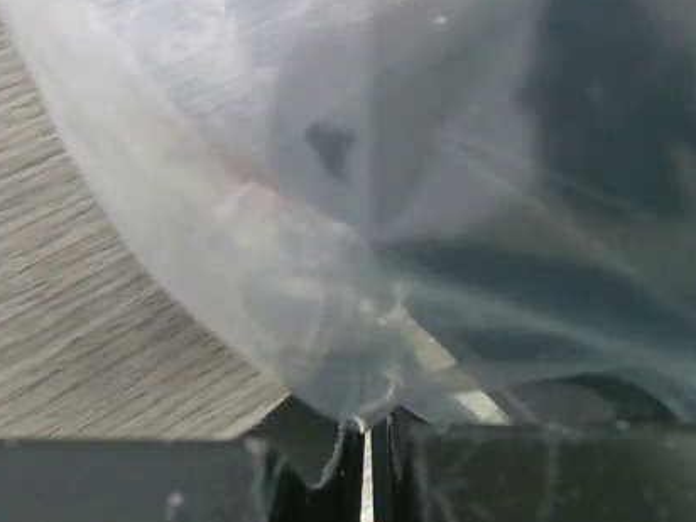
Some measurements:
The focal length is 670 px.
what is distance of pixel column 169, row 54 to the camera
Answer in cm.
14.0 cm
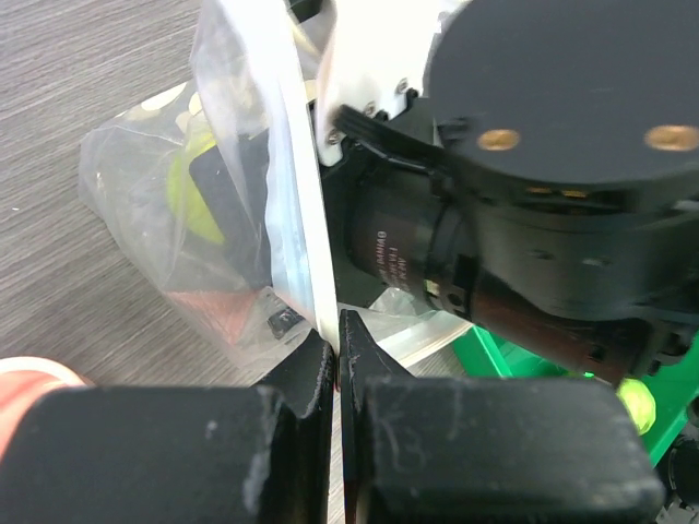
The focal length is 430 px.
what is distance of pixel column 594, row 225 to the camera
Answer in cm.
7.1 cm
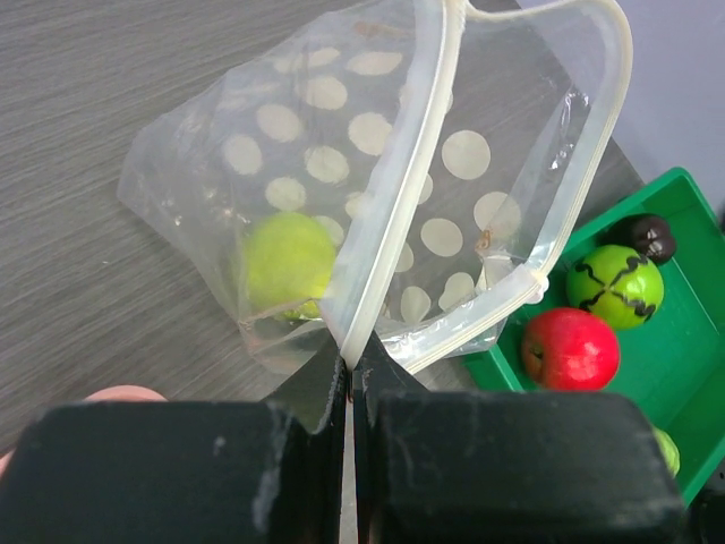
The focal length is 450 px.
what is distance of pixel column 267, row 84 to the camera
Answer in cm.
39.3 cm
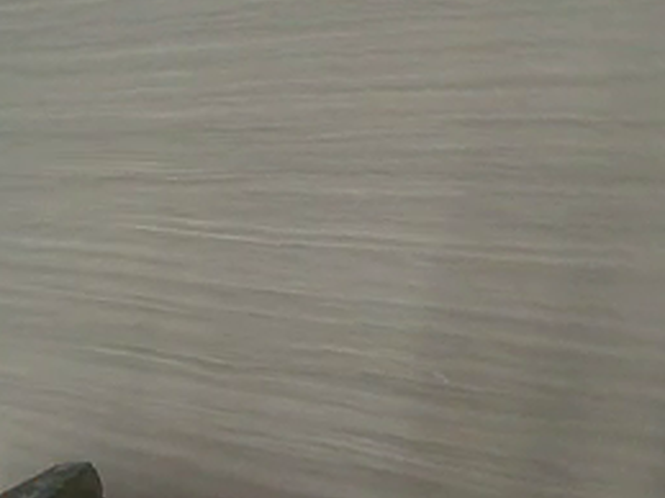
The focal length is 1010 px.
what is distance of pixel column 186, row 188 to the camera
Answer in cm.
53.7 cm
